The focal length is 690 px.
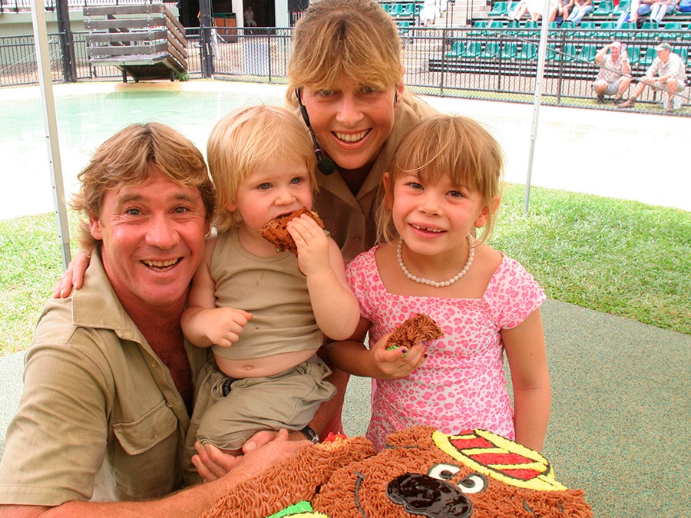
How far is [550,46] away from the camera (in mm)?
15106

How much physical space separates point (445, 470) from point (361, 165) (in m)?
1.17

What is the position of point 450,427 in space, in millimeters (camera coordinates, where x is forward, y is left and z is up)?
(1982, -296, -477)

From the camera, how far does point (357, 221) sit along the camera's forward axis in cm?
262

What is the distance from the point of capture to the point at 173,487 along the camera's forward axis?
83.6 inches

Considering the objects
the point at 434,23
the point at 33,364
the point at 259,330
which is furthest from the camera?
the point at 434,23

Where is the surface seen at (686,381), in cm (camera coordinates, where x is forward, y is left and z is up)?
(397, -189, -68)

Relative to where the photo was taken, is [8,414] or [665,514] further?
[8,414]

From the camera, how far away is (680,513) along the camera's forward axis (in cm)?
289

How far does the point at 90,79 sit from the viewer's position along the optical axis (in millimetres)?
21162

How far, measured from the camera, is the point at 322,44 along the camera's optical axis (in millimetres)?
2058

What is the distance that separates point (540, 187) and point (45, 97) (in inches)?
259

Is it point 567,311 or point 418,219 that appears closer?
point 418,219

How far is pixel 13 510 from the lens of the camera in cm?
155

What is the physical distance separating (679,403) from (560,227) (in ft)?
10.8

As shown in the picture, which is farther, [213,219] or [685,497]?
[685,497]

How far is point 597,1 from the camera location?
20536 millimetres

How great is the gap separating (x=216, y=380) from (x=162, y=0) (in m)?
29.4

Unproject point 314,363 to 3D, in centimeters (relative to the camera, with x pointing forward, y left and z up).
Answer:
(209, 9, -32)

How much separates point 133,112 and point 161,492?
14.6 meters

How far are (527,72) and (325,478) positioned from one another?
16713 millimetres

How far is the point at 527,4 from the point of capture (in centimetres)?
1951

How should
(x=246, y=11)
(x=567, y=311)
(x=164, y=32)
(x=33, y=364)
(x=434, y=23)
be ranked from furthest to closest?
(x=246, y=11) > (x=434, y=23) > (x=164, y=32) > (x=567, y=311) > (x=33, y=364)
